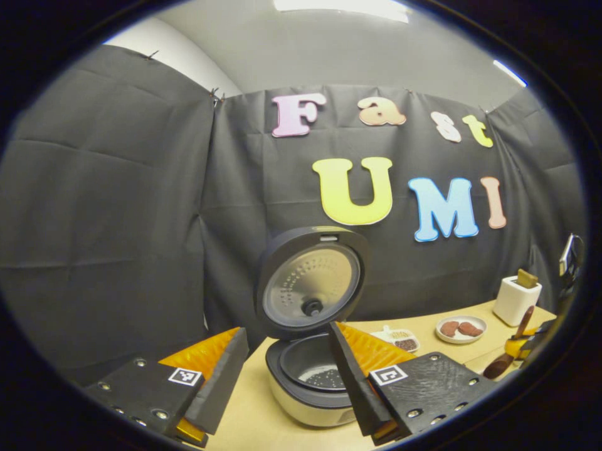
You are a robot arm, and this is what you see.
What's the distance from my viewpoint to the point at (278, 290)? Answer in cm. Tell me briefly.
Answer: Maybe 35.2 cm.
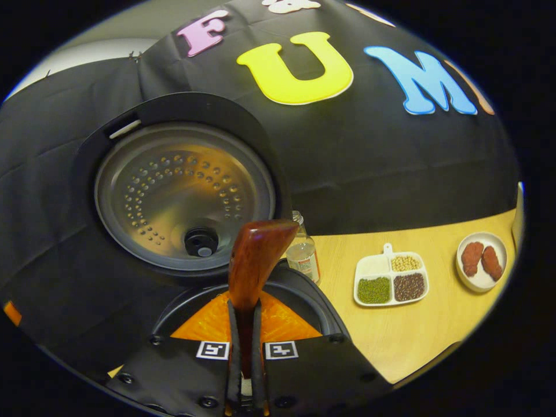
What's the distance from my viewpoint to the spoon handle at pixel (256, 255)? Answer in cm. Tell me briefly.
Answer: Maybe 8.8 cm.
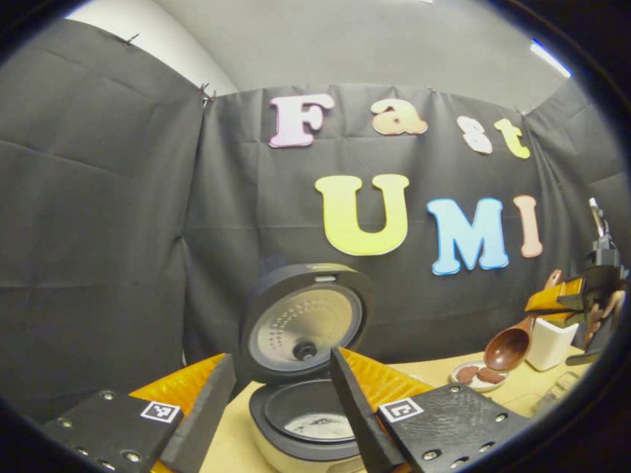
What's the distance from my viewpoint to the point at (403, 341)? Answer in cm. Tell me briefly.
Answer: Maybe 78.4 cm.
